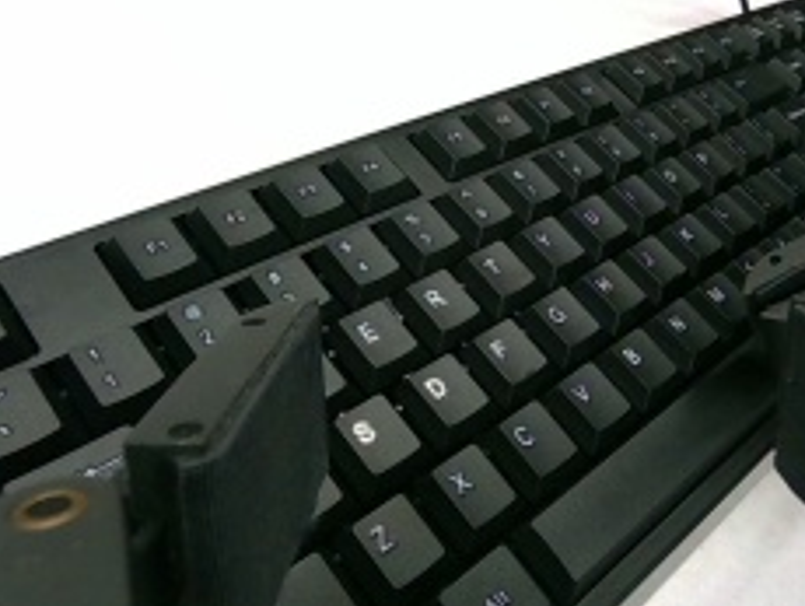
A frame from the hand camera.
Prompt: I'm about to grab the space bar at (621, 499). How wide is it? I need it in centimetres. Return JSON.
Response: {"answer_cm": 1.6}

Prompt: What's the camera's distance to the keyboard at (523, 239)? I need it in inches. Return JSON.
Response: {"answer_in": 7.7}

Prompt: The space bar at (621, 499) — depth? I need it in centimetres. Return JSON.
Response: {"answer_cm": 16.0}

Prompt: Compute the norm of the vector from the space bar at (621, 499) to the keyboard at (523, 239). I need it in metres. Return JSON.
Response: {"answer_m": 0.070}

